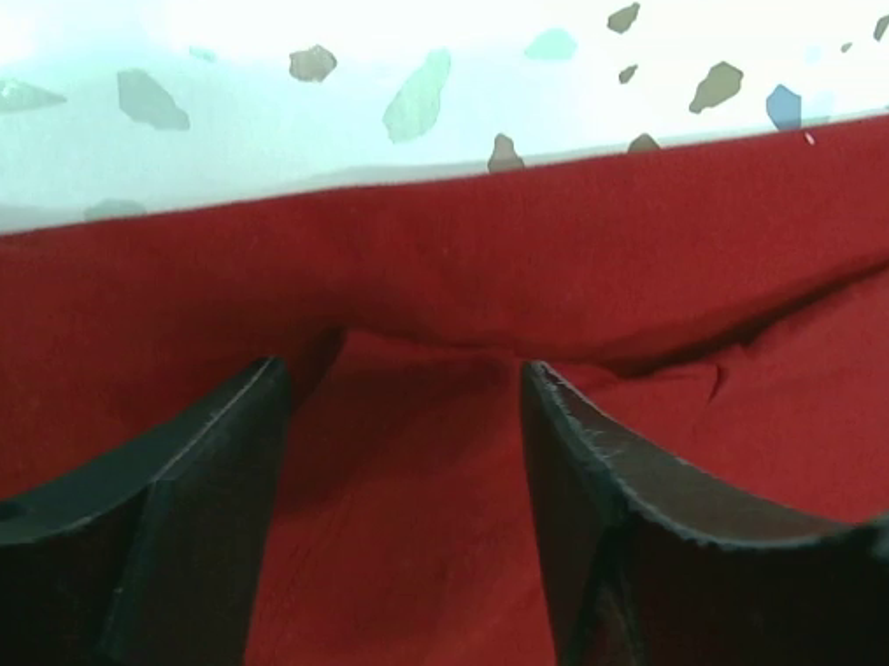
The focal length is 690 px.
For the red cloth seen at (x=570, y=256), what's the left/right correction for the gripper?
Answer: 4.1 cm to the right.
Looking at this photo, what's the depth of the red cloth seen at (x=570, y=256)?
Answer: 17.1 cm.
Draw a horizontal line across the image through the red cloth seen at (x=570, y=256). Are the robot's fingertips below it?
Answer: Yes.
